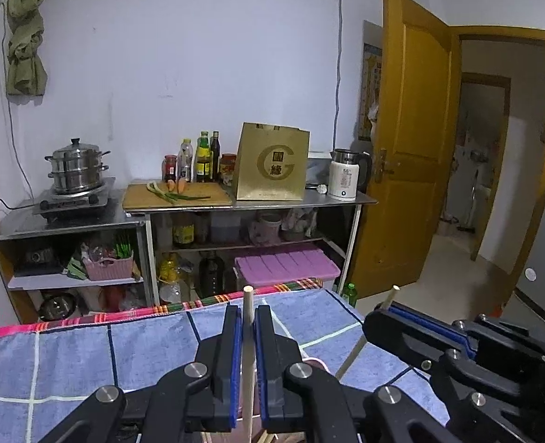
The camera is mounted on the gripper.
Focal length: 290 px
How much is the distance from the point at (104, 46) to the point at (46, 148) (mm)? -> 605 millimeters
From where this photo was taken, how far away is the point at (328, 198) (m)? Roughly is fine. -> 1.36 meters
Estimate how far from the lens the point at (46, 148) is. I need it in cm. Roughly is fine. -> 112 centimeters
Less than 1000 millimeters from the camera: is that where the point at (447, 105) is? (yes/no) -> no
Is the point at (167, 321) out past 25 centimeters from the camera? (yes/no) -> yes
